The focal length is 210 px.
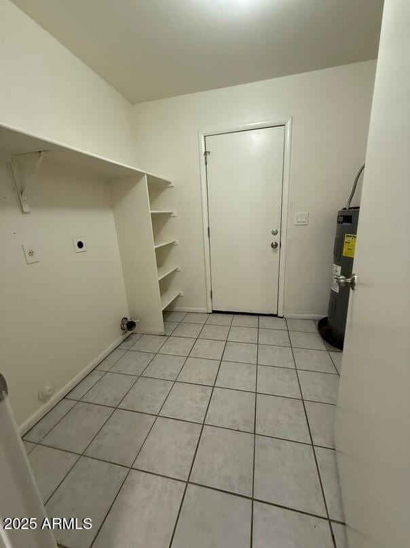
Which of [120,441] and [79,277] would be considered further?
[79,277]

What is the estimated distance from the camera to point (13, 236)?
124 cm

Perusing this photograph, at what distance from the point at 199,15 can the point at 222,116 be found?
818mm

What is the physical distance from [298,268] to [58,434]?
2.43 metres

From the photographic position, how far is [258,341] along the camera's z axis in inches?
82.8

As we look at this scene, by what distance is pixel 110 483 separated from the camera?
3.38 feet

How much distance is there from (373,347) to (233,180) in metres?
2.05

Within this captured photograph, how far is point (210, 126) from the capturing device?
221 centimetres

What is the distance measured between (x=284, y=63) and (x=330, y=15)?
0.44m

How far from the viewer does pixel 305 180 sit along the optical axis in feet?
6.98

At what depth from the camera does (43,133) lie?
55.9 inches

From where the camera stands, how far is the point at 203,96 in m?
2.15

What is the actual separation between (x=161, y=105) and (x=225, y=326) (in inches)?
97.9

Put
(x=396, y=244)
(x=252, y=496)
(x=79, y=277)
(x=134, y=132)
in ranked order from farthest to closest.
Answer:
(x=134, y=132) > (x=79, y=277) > (x=252, y=496) > (x=396, y=244)

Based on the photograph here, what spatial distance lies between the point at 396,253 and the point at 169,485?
1.33m

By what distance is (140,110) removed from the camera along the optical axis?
2334 mm

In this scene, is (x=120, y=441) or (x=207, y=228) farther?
(x=207, y=228)

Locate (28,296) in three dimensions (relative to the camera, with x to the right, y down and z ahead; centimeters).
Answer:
(-109, 14, 132)

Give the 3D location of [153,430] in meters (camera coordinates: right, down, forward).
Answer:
(-0.31, 0.93, 1.27)

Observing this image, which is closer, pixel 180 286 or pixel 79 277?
pixel 79 277

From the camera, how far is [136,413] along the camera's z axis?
1396mm

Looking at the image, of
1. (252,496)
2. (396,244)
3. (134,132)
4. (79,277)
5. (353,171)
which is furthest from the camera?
(134,132)

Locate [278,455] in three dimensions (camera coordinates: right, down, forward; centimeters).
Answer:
(38, 94, 111)
